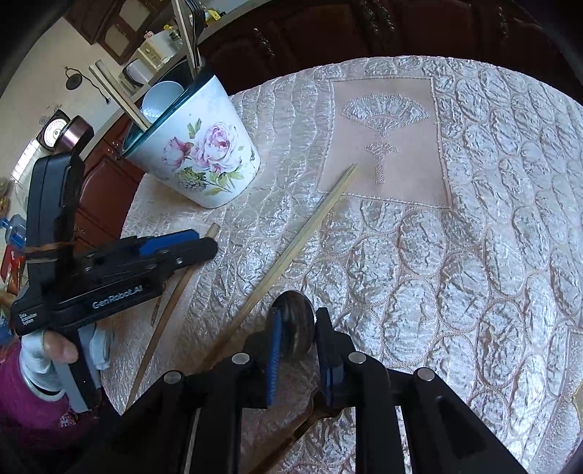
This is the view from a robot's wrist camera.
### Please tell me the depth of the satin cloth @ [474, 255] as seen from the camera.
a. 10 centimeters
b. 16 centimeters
a

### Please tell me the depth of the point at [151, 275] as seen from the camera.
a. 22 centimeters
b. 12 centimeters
b

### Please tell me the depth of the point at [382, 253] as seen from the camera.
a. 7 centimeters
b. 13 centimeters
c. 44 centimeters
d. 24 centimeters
b

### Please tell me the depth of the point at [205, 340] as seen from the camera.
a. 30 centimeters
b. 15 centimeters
b

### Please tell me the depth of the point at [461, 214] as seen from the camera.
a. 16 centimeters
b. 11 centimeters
b

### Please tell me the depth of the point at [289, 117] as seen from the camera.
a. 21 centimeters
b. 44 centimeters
a

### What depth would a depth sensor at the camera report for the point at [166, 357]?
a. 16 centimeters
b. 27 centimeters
a

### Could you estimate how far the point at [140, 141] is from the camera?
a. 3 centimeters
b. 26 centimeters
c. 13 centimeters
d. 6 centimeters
c

